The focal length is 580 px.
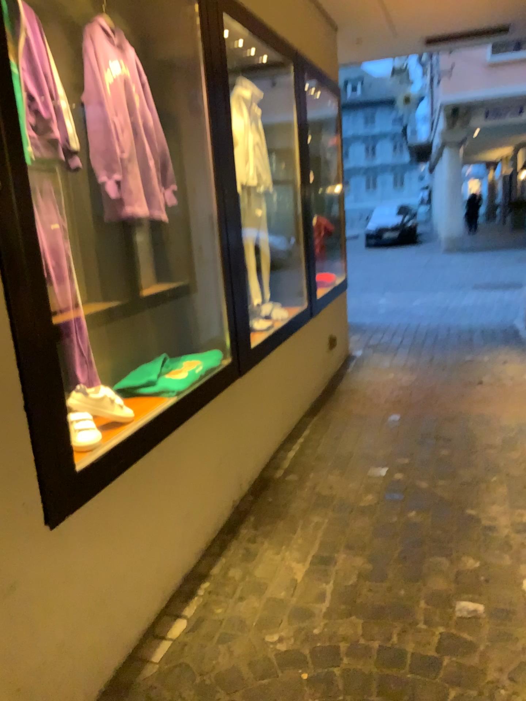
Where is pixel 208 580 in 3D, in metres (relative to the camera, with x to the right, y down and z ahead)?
(-0.20, 0.88, 2.14)

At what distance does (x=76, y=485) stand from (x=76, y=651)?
434 millimetres

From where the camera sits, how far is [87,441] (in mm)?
1659

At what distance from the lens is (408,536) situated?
7.58ft

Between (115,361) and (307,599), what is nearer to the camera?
(307,599)

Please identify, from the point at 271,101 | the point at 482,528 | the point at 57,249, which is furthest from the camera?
the point at 271,101

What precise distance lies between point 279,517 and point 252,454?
403 mm

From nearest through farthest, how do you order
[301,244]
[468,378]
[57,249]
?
[57,249] → [301,244] → [468,378]

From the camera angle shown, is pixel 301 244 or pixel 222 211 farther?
pixel 301 244

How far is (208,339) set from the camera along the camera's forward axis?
8.58 feet

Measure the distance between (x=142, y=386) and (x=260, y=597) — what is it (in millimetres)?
855

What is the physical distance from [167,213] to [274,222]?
143 cm

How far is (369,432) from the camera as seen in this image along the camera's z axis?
349 cm

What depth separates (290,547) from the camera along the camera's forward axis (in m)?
2.30

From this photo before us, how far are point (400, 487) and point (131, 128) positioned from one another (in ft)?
6.36

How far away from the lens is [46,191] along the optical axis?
5.43 ft

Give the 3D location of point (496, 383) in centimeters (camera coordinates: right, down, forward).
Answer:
(162, 28, 402)

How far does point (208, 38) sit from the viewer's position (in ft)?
7.65

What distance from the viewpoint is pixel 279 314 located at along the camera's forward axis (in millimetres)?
3596

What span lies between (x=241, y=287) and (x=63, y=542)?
144 centimetres

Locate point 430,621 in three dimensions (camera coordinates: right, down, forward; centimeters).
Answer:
(53, 87, 182)

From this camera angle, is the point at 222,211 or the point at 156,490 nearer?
the point at 156,490

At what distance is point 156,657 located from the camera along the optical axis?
1768 millimetres
